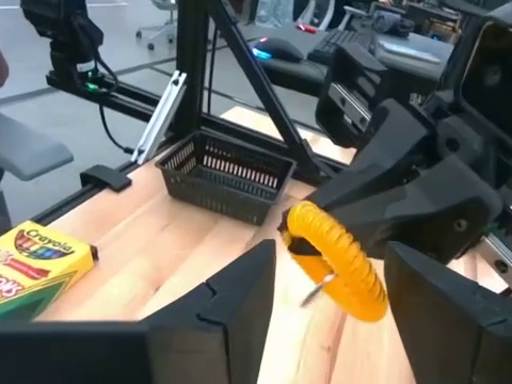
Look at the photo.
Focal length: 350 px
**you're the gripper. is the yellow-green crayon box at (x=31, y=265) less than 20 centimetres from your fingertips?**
no

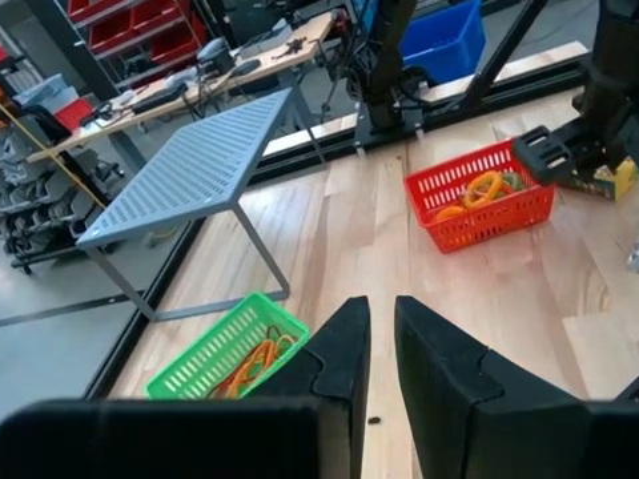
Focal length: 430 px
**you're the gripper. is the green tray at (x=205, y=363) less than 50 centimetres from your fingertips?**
yes

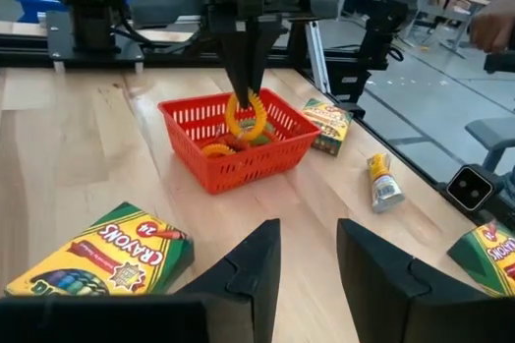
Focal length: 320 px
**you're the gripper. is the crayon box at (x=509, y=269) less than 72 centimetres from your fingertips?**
yes

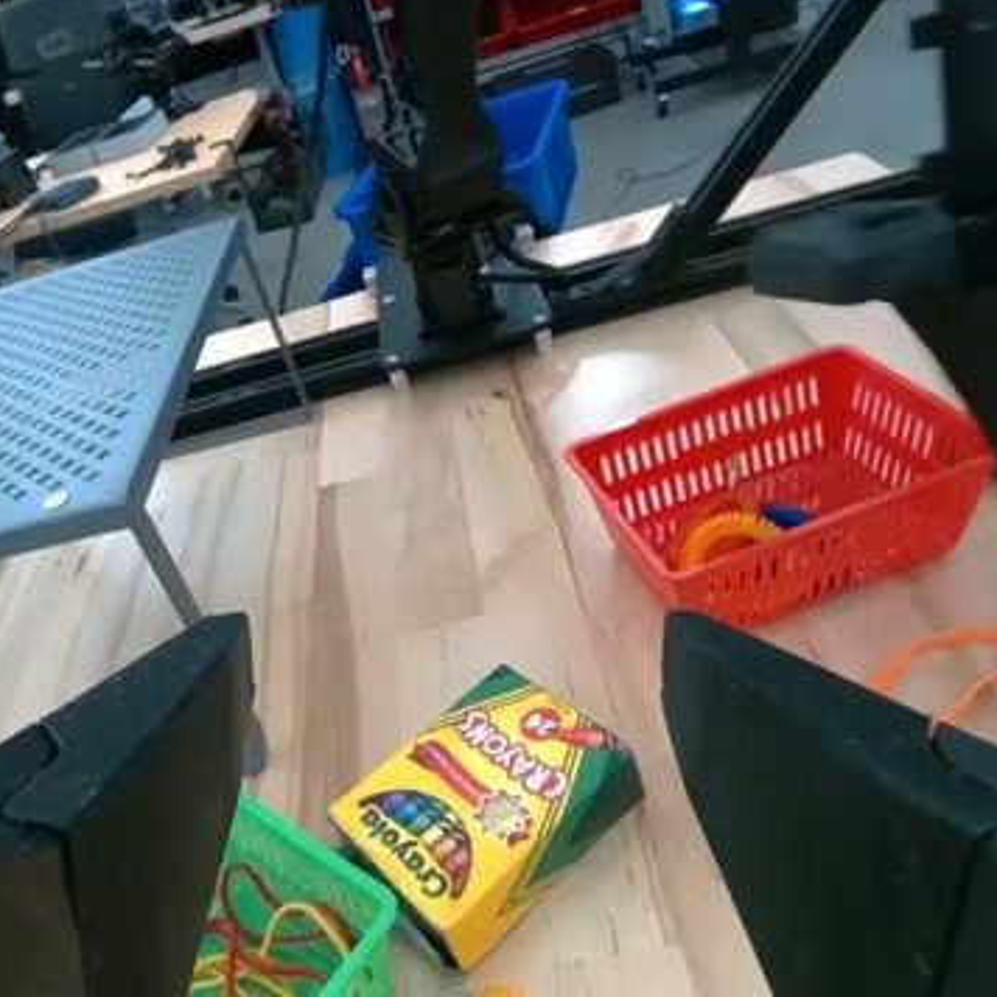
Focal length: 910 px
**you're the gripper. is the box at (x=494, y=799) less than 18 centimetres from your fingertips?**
no

